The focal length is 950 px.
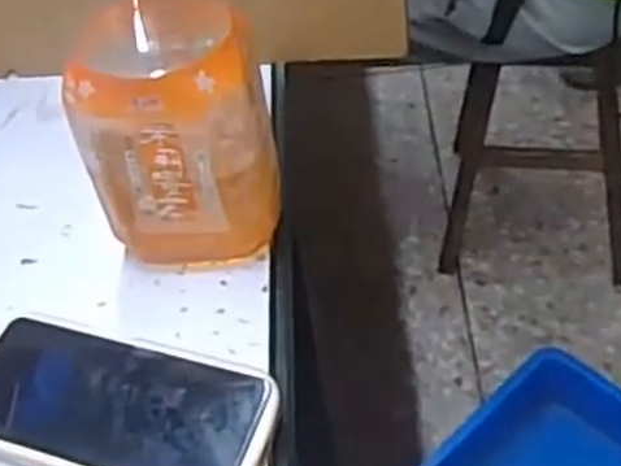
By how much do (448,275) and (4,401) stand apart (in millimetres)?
1011

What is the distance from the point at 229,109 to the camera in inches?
18.06

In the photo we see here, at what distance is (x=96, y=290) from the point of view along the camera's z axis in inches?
21.12

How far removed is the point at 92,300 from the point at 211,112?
0.473ft

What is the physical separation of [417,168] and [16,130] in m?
1.006

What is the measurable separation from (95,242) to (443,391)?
32.31 inches

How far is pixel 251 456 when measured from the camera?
1.464 feet

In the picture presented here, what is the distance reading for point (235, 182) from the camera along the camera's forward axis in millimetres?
492

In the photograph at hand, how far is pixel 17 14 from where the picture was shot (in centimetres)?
65.1

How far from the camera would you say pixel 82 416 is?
18.74 inches

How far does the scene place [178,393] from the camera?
0.477m

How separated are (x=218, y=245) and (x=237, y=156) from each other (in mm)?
65

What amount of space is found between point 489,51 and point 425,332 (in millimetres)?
464

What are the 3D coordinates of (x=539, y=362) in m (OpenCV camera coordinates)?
(0.278, 0.157, 1.194)

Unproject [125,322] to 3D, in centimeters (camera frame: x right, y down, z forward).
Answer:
(-10.1, 4.8, 51.3)

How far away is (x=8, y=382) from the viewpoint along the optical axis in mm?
487

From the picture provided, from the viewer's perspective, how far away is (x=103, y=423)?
47.3 cm

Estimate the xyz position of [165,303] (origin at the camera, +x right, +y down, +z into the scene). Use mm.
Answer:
(-81, 39, 525)
